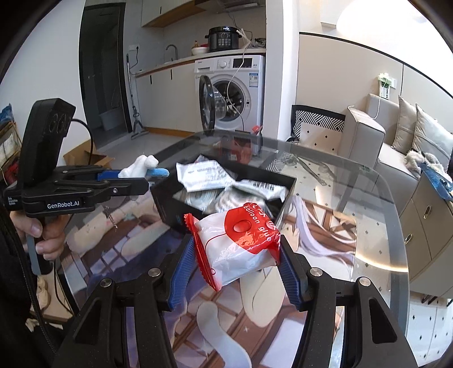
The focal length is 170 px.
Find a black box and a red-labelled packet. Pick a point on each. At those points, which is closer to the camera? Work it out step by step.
Black box: at (172, 210), depth ≈ 22.7 cm
Red-labelled packet: at (236, 242), depth ≈ 10.3 cm
Depths: 10.3 < 22.7
Answer: red-labelled packet
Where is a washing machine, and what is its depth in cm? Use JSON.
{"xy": [246, 91], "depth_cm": 110.9}
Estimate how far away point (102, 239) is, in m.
0.24
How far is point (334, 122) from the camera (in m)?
1.34
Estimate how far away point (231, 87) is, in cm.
113.5
